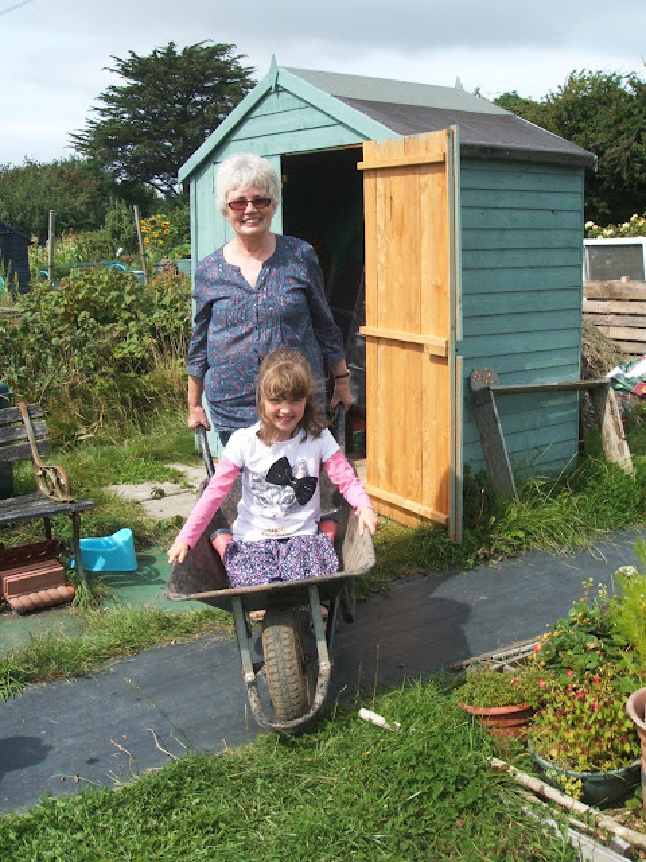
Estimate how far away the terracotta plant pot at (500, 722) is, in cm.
340.2
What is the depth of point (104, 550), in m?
5.43
